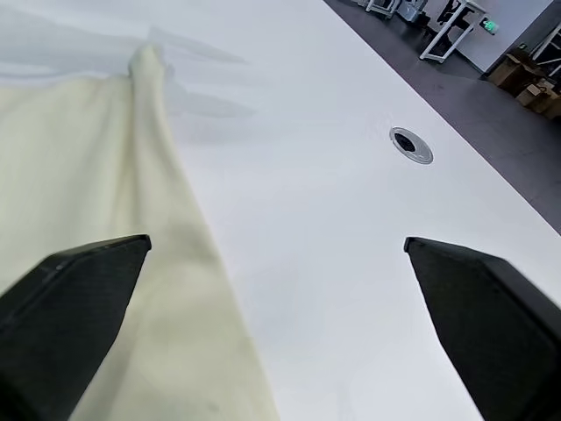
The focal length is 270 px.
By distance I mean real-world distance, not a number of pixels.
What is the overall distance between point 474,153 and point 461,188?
0.342 ft

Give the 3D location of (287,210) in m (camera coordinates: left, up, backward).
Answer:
(-0.006, 0.010, -0.195)

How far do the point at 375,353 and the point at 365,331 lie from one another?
0.041 ft

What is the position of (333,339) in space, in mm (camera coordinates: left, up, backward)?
(-30, -64, -150)

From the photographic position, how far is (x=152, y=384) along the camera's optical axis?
0.106m

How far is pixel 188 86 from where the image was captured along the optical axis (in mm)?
238

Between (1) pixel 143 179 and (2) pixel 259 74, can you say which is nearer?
(1) pixel 143 179

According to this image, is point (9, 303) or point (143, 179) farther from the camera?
point (143, 179)

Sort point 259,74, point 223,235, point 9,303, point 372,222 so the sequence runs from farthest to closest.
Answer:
point 259,74 > point 372,222 > point 223,235 > point 9,303

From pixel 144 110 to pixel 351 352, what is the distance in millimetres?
211

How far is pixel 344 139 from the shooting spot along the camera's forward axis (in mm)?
278

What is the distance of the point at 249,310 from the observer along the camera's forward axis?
0.141m

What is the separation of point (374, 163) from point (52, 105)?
0.870 feet

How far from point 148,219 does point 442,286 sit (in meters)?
0.141

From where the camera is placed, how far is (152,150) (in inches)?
6.94

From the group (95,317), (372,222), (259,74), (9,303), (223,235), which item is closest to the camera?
(9,303)

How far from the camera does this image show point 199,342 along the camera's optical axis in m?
0.123

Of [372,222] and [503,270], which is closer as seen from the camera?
[503,270]

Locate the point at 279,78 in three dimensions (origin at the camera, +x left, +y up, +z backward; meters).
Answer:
(0.001, 0.168, -0.305)

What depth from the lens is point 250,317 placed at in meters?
0.139

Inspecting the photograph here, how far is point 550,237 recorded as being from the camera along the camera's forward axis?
12.05 inches

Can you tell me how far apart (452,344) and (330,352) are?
8.3 centimetres

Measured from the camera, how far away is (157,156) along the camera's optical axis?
175 millimetres
